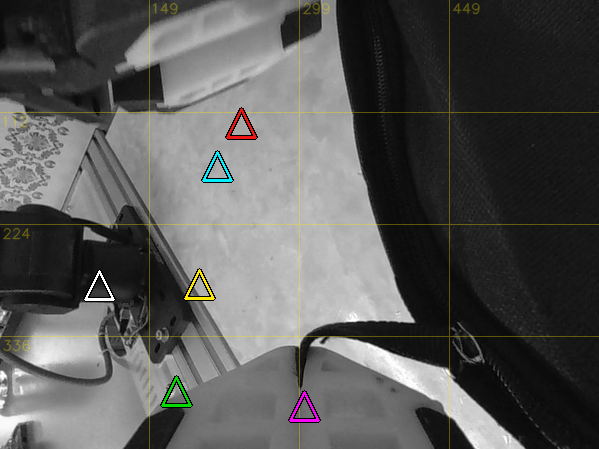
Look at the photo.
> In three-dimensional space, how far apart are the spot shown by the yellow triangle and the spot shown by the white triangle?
3.9 in.
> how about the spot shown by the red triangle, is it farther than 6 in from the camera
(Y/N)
Y.
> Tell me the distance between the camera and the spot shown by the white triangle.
13.7 in.
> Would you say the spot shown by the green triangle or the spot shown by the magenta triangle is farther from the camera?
The spot shown by the green triangle.
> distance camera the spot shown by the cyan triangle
14.0 in.
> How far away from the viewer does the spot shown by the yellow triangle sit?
13.5 in.
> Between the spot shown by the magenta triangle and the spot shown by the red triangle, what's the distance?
12.3 in.
